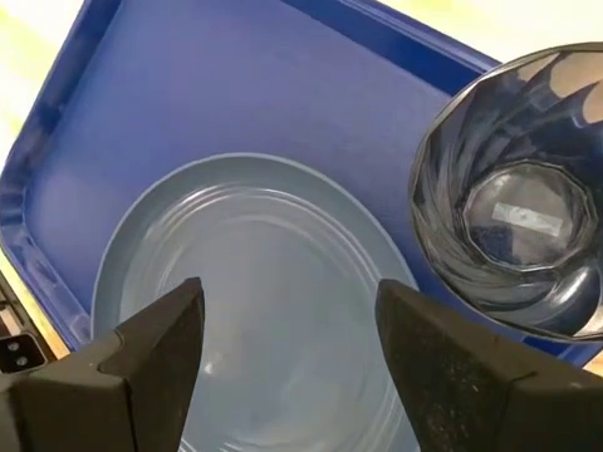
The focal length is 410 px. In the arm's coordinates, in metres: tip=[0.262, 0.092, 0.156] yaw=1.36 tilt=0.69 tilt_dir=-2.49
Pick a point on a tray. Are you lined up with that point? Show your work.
Tray: at (315, 82)
Going straight down, the gripper lands at: (417, 276)
Offset right in the picture ≈ -0.063 m
Offset up in the picture ≈ 0.134 m
Picture right, in the arm's axes = (cos(yaw), sin(yaw)) = (cos(1.36), sin(1.36)) = (0.209, 0.978)
Picture up, in the arm's axes = (-sin(yaw), cos(yaw)) = (-0.978, 0.209)
Move = offset right × picture right + offset up × picture up = -0.063 × (0.209, 0.978) + 0.134 × (-0.978, 0.209) = (-0.144, -0.034) m
New position = tip + move = (0.262, 0.092) + (-0.144, -0.034) = (0.118, 0.058) m
Length of the move = √((-0.144)² + (-0.034)²) = 0.148 m
Lined up (within 0.02 m)? 0.148 ≥ 0.02, so no
